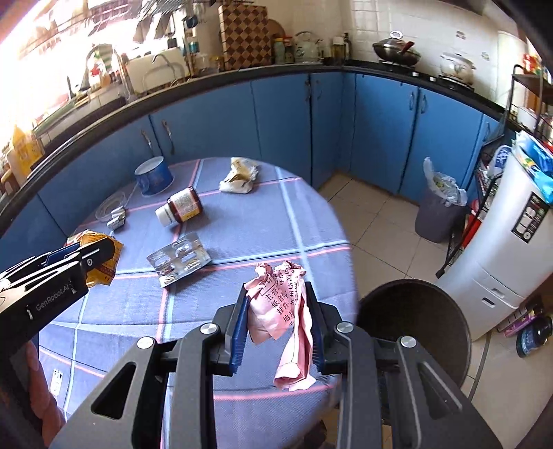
Operator: The surface at column 333, row 175 — depth?
Robot: approximately 144.0 centimetres
Operator: I'd like the distance from the camera to the surface at column 262, row 133.
Robot: approximately 76.8 centimetres
Operator: Please identify which of the surface at column 282, row 56 and the surface at column 232, row 338 is nearest the camera.
Robot: the surface at column 232, row 338
